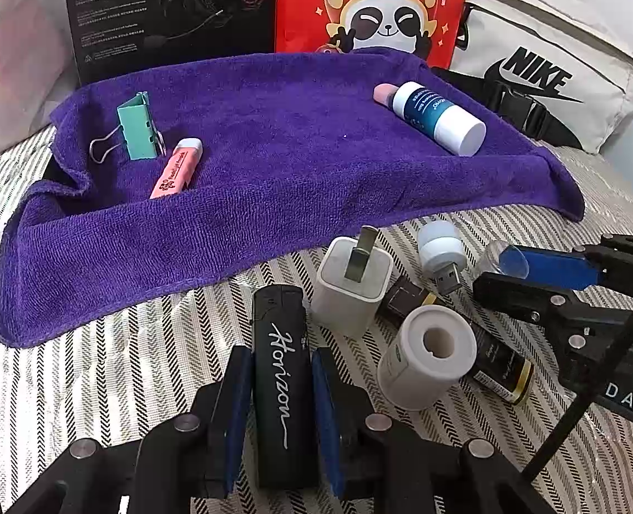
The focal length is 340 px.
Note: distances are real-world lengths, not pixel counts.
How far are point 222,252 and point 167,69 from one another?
0.215m

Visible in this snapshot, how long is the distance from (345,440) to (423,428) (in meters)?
0.057

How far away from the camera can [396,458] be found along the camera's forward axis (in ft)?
0.213

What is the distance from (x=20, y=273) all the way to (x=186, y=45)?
0.910 ft

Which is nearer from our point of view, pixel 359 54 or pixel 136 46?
pixel 136 46

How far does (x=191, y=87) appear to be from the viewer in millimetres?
258

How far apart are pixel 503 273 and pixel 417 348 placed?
85 millimetres

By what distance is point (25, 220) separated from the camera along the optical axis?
110 millimetres

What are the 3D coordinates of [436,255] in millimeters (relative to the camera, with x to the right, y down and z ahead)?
(55, -1, 150)

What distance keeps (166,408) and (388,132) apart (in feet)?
0.793

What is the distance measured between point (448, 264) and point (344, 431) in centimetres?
10.1

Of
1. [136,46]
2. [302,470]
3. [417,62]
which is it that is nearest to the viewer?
[302,470]

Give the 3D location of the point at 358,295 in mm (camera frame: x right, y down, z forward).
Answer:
(15, 13, 119)

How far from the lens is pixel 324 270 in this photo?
0.124m

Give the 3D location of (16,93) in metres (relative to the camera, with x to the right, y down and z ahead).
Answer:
(-0.261, -0.154, 0.189)

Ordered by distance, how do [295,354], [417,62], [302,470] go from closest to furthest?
[302,470] → [295,354] → [417,62]

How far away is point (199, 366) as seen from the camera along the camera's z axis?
120 millimetres

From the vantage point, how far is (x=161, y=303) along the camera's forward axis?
135mm

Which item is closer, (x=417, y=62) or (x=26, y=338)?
(x=26, y=338)

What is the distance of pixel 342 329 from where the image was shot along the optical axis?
0.441ft

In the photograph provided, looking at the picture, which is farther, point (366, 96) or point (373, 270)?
point (366, 96)

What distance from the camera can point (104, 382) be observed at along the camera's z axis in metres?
0.108

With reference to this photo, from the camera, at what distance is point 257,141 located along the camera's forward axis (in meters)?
0.223
